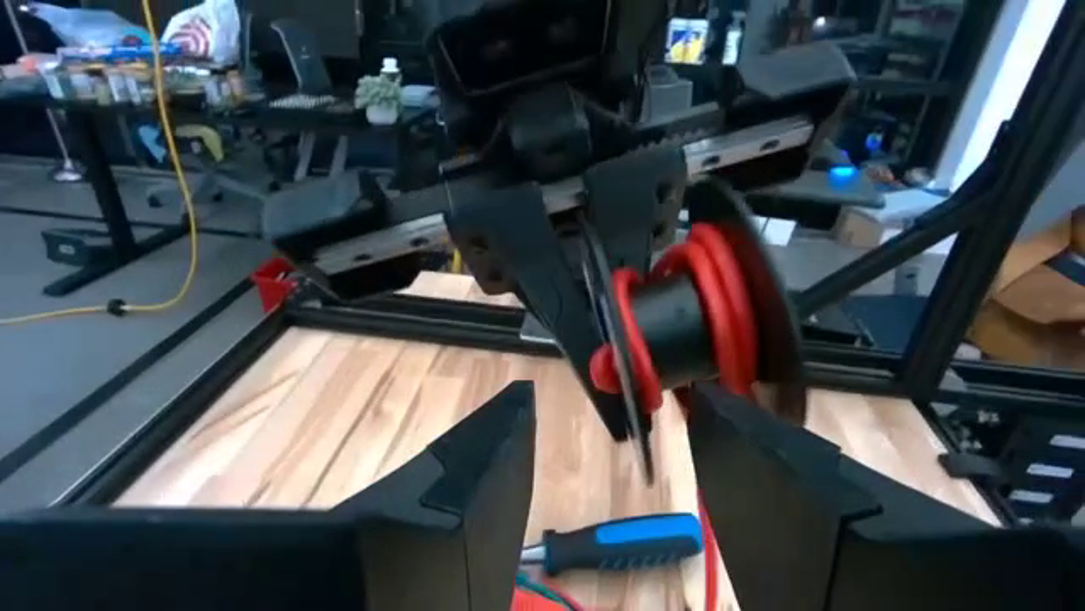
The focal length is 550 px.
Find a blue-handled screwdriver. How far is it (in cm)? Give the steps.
Pixel: (646, 542)
Edges: (607, 521), (614, 569)
Apparent size = √((614 - 607)² + (569 - 521)²) = 49 px
True size ≈ 3.3 cm
Distance from the camera = focal length × true size / apparent size = 550 × 3.3 / 49 = 37.0 cm
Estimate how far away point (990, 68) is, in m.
2.809
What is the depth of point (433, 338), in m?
0.650
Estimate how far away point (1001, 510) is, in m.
0.480
